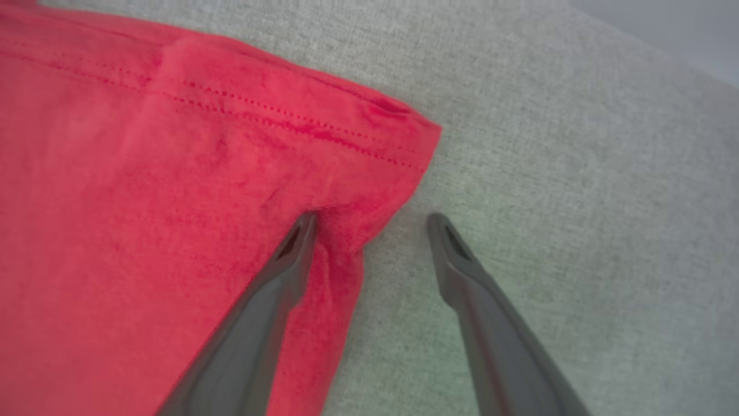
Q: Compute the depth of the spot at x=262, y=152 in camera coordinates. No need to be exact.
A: 10 cm
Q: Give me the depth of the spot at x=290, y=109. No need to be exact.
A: 10 cm
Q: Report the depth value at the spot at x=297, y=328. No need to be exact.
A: 10 cm
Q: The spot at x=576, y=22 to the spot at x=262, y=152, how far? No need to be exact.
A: 13 cm
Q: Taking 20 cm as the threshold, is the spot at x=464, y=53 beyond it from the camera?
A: Nope
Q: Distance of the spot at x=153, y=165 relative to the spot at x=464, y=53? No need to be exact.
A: 12 cm
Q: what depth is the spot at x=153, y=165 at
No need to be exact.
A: 9 cm
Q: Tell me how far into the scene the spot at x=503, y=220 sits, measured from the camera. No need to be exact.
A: 10 cm
